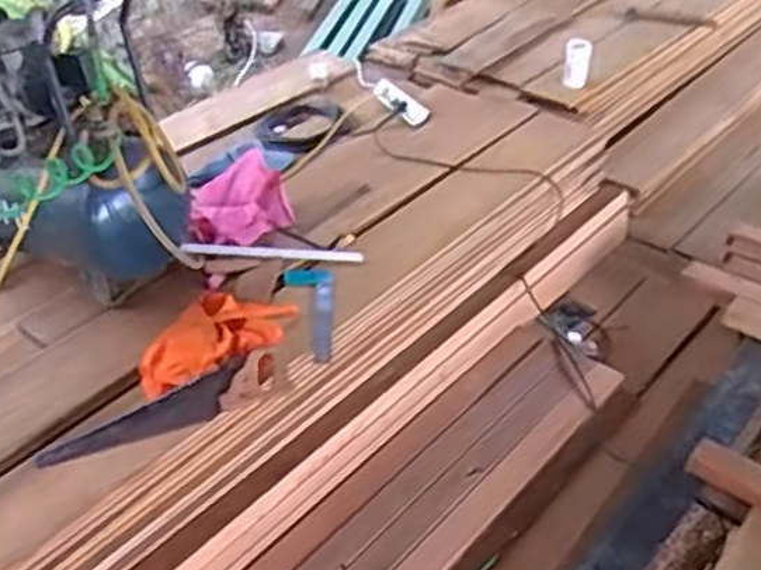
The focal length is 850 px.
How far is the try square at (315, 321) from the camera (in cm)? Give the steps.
Edge pixels: (314, 268), (317, 362)
True size ≈ 20.2 cm
Size in pixels = √((317 − 314)² + (362 − 268)²) = 94 px
Depth = focal length × true size ÷ size in pixels = 850 × 20.2 ÷ 94 = 182.7 cm
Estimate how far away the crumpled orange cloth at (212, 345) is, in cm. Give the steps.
Edge pixels: (139, 375), (294, 306)
True size ≈ 34.6 cm
Size in pixels = √((294 − 139)² + (375 − 306)²) = 170 px
Depth = focal length × true size ÷ size in pixels = 850 × 34.6 ÷ 170 = 173.0 cm
